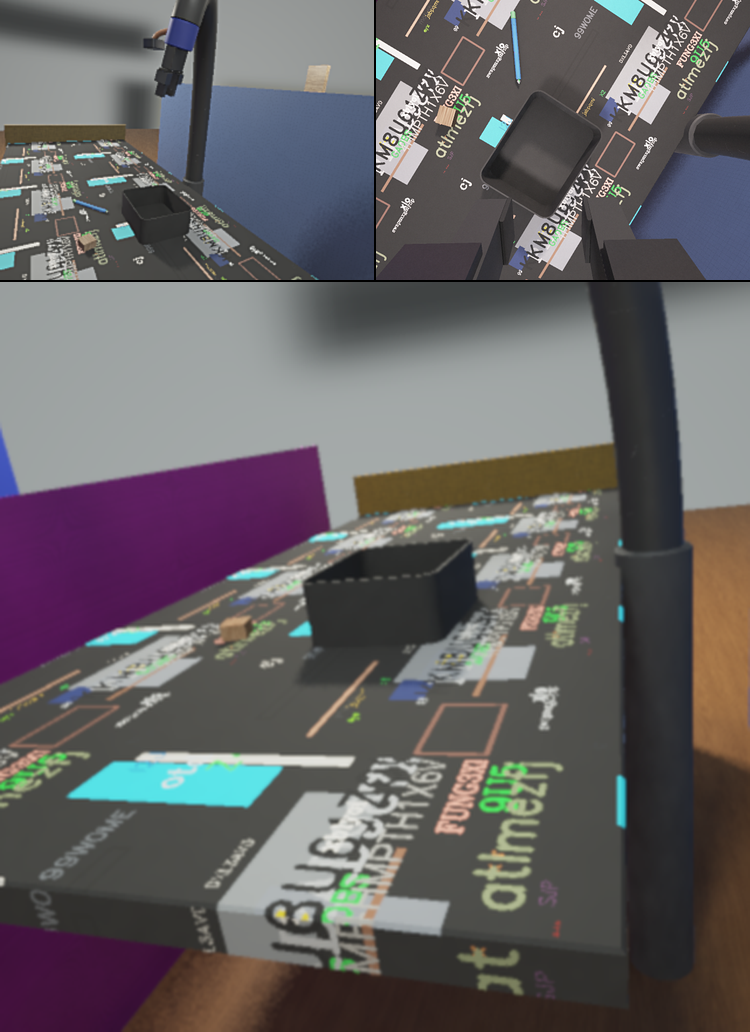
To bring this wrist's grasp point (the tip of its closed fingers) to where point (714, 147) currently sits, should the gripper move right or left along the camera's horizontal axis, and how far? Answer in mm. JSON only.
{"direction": "right", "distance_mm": 275}

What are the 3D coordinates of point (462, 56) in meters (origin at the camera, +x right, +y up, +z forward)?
(-0.193, 0.160, 0.452)

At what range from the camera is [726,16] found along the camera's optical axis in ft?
1.592

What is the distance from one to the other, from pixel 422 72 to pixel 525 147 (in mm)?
242

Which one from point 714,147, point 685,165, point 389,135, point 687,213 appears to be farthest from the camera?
point 685,165

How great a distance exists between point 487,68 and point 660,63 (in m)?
0.345

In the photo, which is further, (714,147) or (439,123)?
(439,123)

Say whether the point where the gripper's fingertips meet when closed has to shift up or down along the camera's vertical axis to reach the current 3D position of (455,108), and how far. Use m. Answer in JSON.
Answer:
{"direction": "up", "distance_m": 0.098}

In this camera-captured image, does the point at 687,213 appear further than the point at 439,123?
Yes

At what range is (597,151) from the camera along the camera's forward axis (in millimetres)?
477

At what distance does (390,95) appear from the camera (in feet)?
1.461

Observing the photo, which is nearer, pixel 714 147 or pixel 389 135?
pixel 714 147

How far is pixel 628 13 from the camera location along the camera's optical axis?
1.545 feet

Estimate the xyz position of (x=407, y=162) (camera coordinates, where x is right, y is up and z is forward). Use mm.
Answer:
(-298, -43, 452)

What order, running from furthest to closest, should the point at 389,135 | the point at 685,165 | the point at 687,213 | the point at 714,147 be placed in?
the point at 685,165
the point at 687,213
the point at 389,135
the point at 714,147

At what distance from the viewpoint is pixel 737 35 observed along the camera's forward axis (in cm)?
48.8

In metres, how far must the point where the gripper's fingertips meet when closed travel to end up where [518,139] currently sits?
0.360

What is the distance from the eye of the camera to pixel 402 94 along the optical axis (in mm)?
447

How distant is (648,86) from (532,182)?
303 millimetres

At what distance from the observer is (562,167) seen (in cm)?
47.0

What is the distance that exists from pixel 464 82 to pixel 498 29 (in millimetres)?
121

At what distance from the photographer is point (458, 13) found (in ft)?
1.472

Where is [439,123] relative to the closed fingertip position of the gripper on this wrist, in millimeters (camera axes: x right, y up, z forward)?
(-230, 68, 341)

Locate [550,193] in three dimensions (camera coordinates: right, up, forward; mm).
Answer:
(-24, -108, 470)

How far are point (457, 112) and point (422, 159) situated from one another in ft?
0.377

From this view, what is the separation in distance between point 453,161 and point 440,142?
0.143 ft

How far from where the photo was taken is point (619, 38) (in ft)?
1.547
